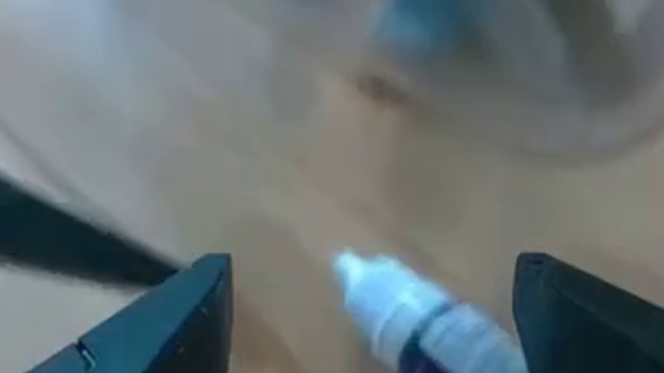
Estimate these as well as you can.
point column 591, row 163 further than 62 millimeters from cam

yes

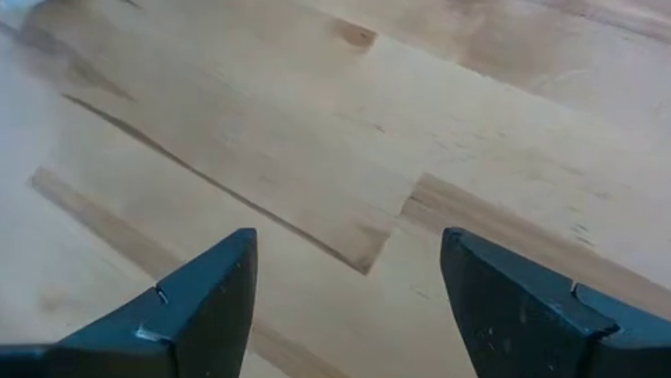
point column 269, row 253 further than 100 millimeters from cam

yes

